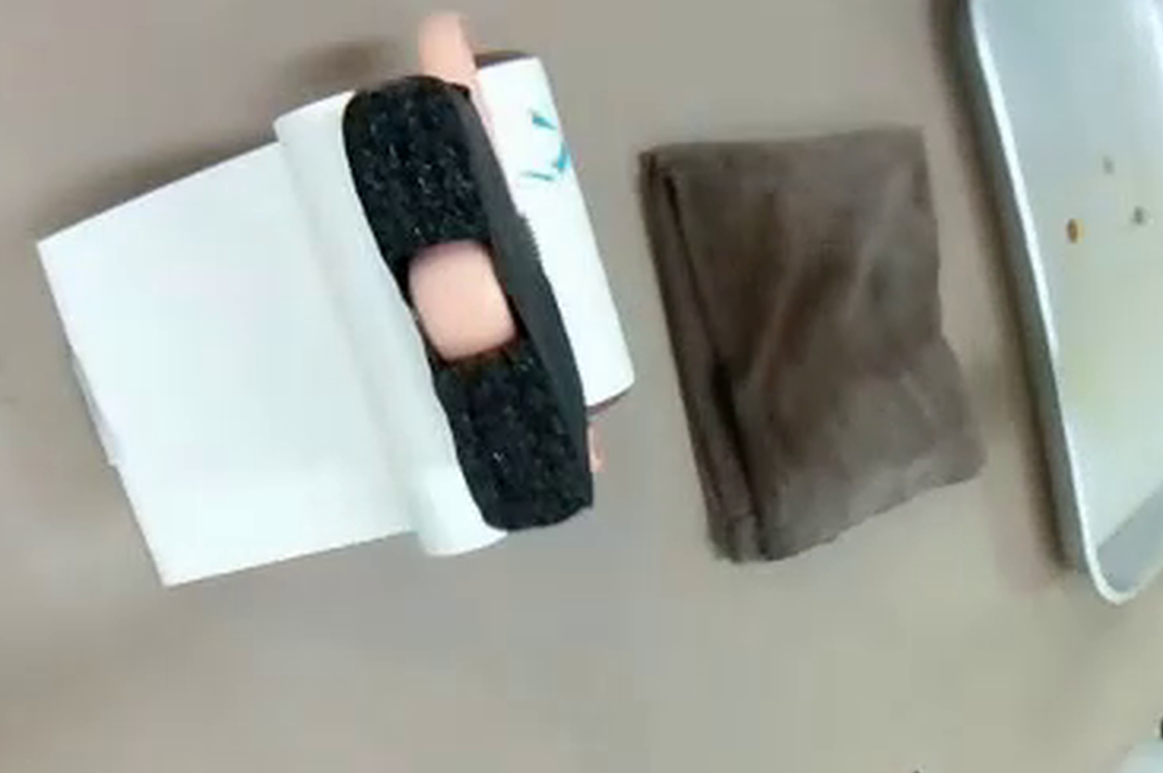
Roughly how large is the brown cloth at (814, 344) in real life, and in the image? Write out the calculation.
Actual span ~ 16.1 cm
Opposite edges: (777, 142), (849, 528)
Span in the image = sqrt((849 - 777)**2 + (528 - 142)**2) = 393 px
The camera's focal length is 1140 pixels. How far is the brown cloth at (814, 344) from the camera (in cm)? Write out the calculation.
Depth = focal length * actual span / span in the image = 1140 * 16.1 / 393 = 46.7 cm
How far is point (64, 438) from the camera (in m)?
0.29
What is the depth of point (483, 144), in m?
0.19
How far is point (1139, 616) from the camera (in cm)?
68.2
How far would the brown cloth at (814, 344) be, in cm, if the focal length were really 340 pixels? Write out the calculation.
Depth = focal length * actual span / span in the image = 340 * 16.1 / 393 = 13.9 cm
